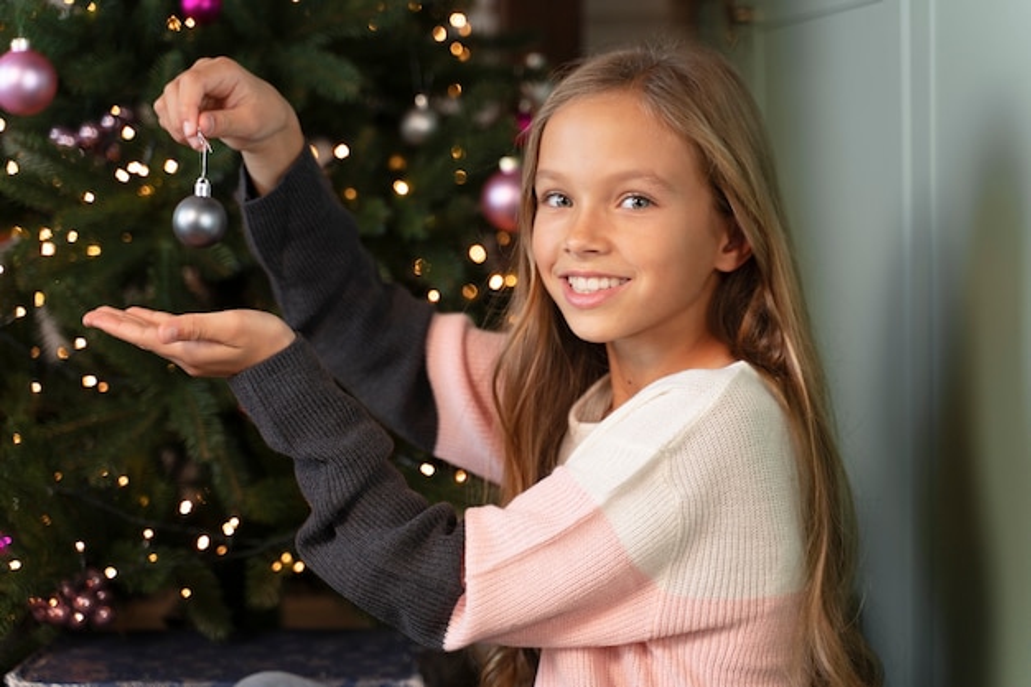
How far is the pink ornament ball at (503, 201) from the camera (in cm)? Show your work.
Edges: (500, 171), (500, 230)
Real size ≈ 5.2 cm
Size in the image = 230 - 171 = 59 px
Focal length ≈ 2300 px
Distance = focal length · real size / size in the image = 2300 · 5.2 / 59 = 202.7 cm
